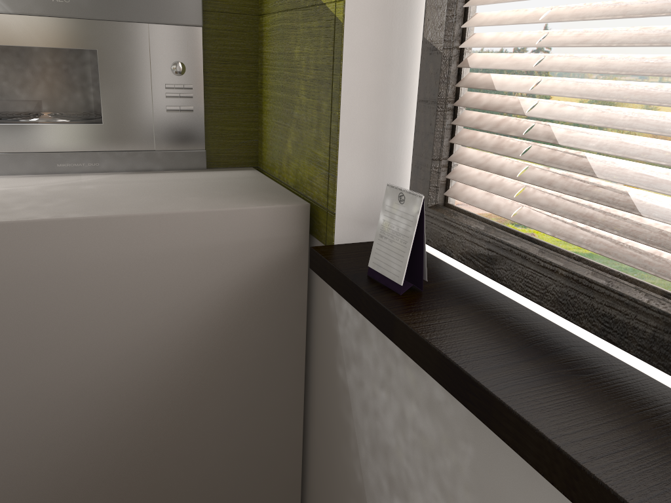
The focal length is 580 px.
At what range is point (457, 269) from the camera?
112cm

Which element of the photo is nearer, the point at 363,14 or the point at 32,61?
the point at 363,14

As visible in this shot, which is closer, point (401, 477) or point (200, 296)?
point (401, 477)

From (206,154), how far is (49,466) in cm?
87

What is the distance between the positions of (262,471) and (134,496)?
1.01ft

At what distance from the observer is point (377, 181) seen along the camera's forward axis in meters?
1.24

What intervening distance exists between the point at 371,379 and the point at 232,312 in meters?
0.36

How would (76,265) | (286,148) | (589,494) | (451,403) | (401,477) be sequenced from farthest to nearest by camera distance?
(286,148) > (76,265) > (401,477) > (451,403) > (589,494)

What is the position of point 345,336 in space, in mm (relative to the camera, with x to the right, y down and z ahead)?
(21, 179, 1228)

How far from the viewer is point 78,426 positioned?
123cm

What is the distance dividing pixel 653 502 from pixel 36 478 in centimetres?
119

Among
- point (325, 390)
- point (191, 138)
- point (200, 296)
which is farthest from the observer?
point (191, 138)

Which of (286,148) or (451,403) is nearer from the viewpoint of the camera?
(451,403)

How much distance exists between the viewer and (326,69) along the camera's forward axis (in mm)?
1190

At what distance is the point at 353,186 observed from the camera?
4.00ft

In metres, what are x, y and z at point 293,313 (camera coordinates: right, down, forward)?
(-0.10, 0.15, 1.36)

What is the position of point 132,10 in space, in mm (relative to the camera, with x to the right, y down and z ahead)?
(-502, -594, 1434)

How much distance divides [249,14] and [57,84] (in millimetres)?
525

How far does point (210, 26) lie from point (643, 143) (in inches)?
45.4

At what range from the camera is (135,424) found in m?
1.29

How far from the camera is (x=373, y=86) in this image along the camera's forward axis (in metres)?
1.17

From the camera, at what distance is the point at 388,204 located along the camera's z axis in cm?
103

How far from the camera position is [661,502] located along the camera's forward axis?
53 cm
